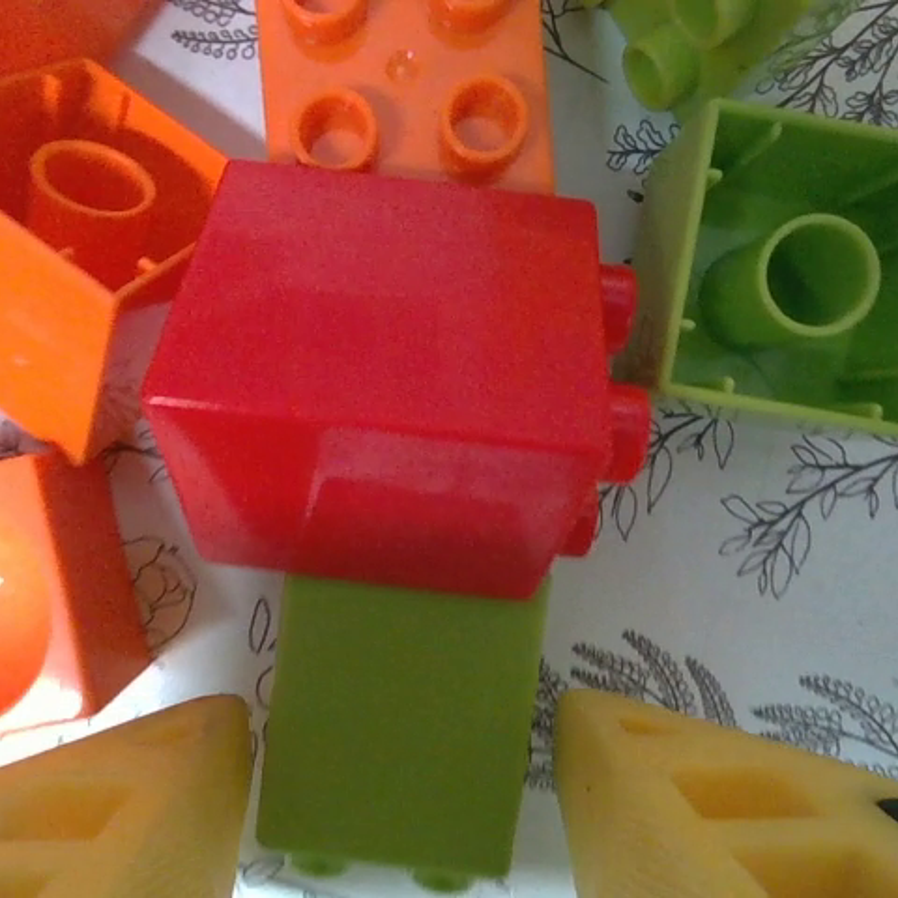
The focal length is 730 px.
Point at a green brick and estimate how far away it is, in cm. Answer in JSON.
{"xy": [403, 691], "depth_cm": 8.6}
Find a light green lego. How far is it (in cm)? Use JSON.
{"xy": [811, 251], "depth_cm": 8.2}
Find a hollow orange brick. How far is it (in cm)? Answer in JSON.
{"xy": [42, 195], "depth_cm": 7.6}
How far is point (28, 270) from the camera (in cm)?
7.0
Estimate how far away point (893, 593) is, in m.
0.101
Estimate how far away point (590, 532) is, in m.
0.077
